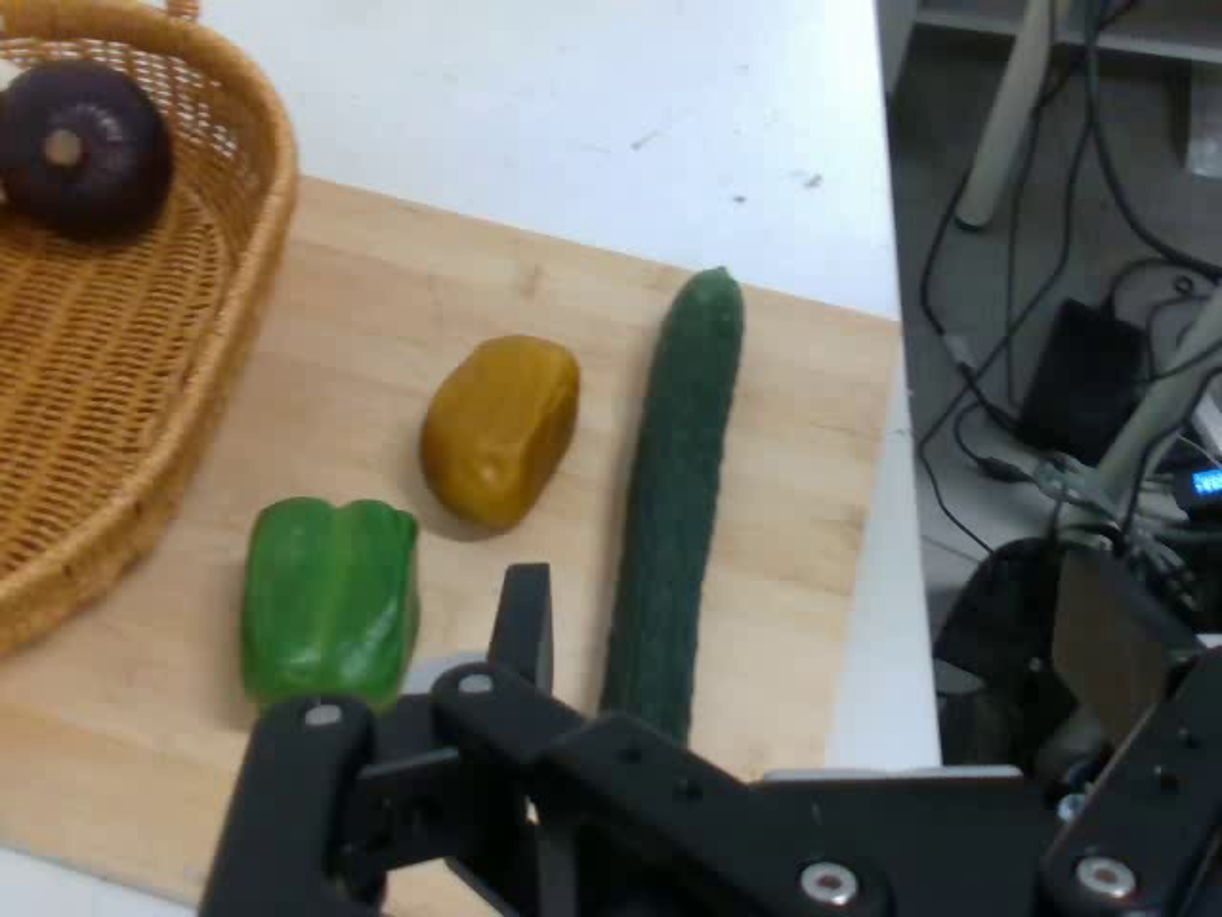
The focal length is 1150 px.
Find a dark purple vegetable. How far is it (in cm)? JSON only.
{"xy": [83, 148], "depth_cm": 53.2}
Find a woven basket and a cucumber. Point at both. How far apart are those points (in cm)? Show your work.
Woven basket: pixel (132, 363), depth ~ 54.0 cm
Cucumber: pixel (673, 503), depth ~ 47.7 cm
Gap in the image plane ~ 25.5 cm
Depth gap = 54.0 - 47.7 = 6.3 cm
Straight-line distance = sqrt(gap in the image plane**2 + depth gap**2) = sqrt(25.5**2 + 6.3**2) = 26.3 cm
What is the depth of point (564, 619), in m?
0.484
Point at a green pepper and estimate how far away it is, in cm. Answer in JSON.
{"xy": [329, 598], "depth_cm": 41.7}
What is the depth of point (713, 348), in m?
0.521
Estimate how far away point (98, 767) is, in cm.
43.7
